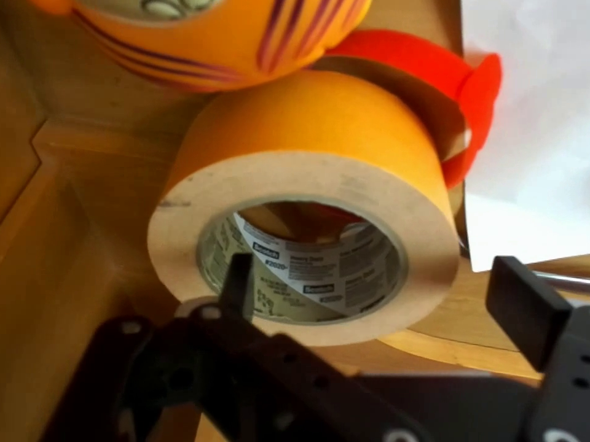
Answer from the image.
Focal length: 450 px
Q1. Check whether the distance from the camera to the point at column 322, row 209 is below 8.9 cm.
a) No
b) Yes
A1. a)

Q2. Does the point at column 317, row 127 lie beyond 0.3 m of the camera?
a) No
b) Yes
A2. a)

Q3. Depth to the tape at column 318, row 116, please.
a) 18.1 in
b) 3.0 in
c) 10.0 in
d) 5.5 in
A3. d)

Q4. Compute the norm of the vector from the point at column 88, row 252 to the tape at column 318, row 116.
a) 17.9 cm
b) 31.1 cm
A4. a)

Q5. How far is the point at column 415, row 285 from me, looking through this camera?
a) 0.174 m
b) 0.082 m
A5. a)

